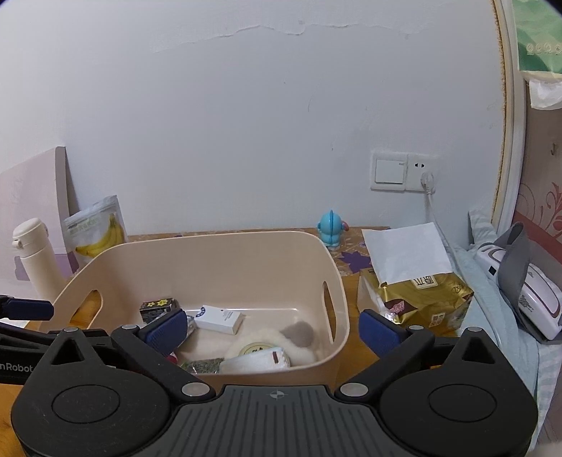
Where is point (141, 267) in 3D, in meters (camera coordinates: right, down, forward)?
(-0.196, 0.052, 0.339)

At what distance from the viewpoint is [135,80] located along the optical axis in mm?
485

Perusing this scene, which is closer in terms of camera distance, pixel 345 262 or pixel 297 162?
pixel 345 262

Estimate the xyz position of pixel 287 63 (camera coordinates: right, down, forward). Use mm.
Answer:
(15, -340, 479)

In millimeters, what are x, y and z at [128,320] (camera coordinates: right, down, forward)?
(-226, 132, 333)

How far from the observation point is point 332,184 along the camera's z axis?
584 mm

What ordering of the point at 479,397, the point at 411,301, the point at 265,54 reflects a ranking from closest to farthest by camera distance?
the point at 479,397 < the point at 411,301 < the point at 265,54

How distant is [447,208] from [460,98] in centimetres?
28.5

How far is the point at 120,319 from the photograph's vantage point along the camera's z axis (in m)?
0.319

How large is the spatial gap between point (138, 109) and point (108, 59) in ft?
0.581

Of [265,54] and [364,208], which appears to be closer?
[265,54]

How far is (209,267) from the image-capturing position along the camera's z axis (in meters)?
0.343

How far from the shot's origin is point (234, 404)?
49 millimetres

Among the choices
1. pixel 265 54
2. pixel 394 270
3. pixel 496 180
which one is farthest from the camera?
pixel 496 180

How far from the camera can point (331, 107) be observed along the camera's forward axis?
1.690 ft

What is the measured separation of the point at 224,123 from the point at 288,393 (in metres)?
0.562

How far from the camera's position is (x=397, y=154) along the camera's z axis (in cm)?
54.4

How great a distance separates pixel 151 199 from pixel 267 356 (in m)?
0.558

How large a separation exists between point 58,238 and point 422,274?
0.828 meters

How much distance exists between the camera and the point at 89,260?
0.408 meters

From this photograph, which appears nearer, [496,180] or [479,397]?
[479,397]

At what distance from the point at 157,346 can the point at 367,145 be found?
0.561 m

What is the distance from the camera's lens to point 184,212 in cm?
62.0
